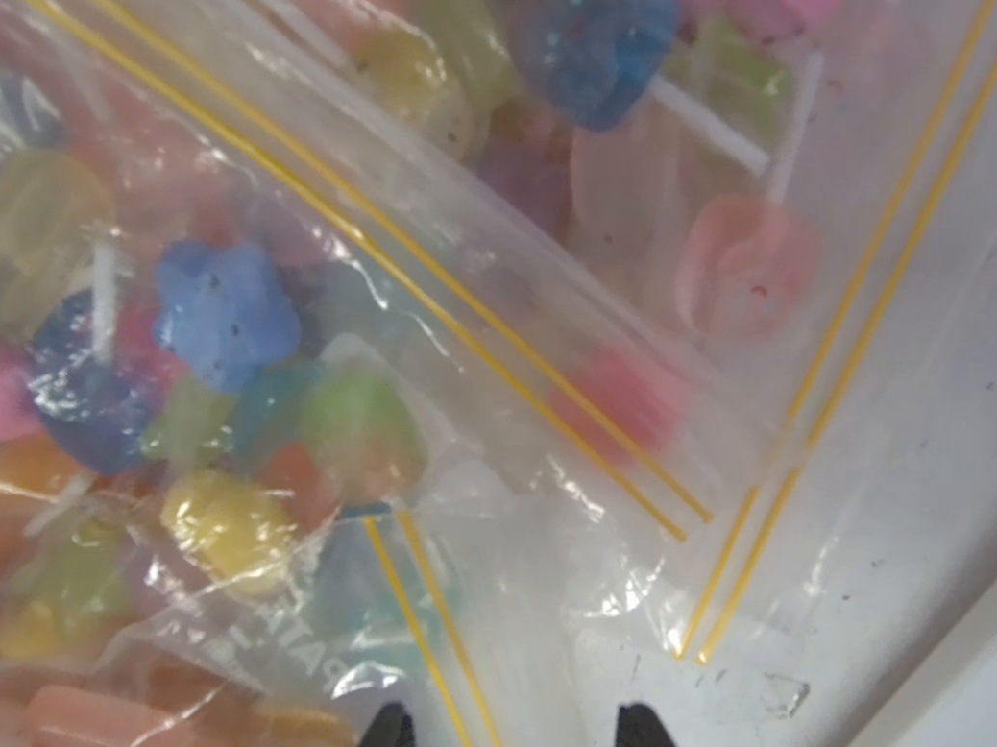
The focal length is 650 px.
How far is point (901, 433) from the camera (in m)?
0.119
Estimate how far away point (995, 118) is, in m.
0.102
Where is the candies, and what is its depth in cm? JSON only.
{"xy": [224, 315], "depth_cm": 10.0}
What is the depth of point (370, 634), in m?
0.117
